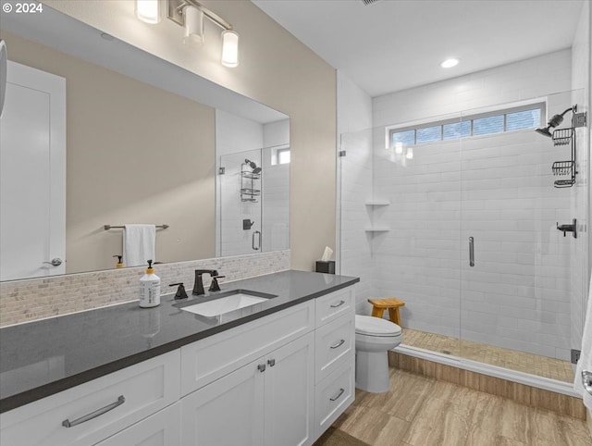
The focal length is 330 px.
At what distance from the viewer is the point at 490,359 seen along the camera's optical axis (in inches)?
104

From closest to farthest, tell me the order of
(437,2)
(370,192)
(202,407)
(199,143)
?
(202,407) < (199,143) < (437,2) < (370,192)

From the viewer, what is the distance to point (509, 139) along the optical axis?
286 centimetres

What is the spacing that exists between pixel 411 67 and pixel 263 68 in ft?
5.22

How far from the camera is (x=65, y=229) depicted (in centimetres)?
128

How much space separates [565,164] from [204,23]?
9.04ft

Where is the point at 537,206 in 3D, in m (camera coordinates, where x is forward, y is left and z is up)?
(2.69, -1.97, 0.13)

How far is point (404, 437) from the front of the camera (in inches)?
75.3

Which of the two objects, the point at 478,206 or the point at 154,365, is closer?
the point at 154,365

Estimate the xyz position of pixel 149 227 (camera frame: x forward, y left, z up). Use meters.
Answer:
(1.56, 0.70, -0.02)

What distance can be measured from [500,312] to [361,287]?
48.5 inches

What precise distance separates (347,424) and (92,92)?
2.23m

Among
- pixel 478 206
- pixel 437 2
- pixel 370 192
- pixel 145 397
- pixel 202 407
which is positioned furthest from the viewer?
pixel 370 192

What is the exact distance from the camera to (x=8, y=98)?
114 cm

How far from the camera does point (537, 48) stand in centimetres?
275

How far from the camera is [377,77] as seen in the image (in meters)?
3.29

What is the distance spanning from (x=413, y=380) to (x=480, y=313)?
2.96ft

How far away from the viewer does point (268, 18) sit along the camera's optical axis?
7.57 feet

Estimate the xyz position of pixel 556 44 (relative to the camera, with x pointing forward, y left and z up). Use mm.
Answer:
(2695, -2128, 1455)

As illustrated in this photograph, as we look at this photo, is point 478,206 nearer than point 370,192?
Yes

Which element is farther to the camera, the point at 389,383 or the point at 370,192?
the point at 370,192

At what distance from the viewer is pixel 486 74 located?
3127 millimetres

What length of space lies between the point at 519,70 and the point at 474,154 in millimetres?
845
